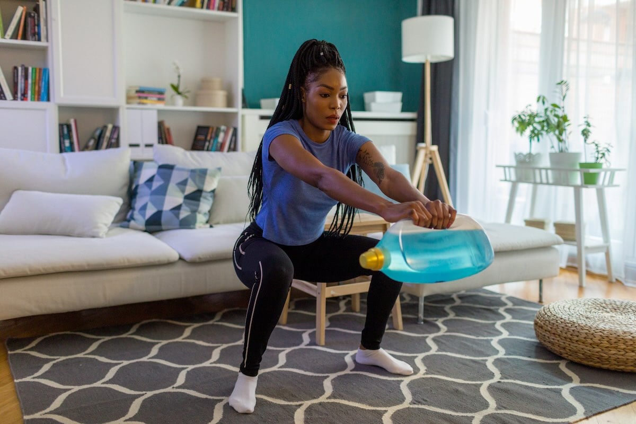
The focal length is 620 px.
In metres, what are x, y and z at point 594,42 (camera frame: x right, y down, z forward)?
(1.75, -1.07, 3.93)

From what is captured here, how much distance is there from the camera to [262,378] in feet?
7.09

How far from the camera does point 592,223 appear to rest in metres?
4.05

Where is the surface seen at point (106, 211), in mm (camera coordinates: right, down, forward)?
(-1008, -4, 2957)

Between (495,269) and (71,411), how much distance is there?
201cm

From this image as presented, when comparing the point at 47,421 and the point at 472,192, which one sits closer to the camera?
the point at 47,421

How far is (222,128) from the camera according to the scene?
14.4 ft

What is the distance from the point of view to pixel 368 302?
2.21 meters

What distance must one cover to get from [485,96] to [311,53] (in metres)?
3.11

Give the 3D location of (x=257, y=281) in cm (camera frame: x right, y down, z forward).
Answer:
(-18, 21, 184)

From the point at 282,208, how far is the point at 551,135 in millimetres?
2814

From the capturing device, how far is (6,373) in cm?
221

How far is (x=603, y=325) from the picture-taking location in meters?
2.29

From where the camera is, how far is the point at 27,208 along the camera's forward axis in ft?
9.36

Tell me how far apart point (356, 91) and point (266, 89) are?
2.72 feet

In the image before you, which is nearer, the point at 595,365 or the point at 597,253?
the point at 595,365

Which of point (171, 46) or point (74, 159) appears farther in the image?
point (171, 46)

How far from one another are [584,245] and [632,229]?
0.35 metres

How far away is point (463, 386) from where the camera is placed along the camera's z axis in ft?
6.97

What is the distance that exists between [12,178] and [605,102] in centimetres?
347

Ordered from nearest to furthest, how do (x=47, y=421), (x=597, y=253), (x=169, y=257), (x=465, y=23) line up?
(x=47, y=421), (x=169, y=257), (x=597, y=253), (x=465, y=23)

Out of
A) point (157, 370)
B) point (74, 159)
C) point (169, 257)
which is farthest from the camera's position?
point (74, 159)

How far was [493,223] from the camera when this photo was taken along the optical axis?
11.3 feet
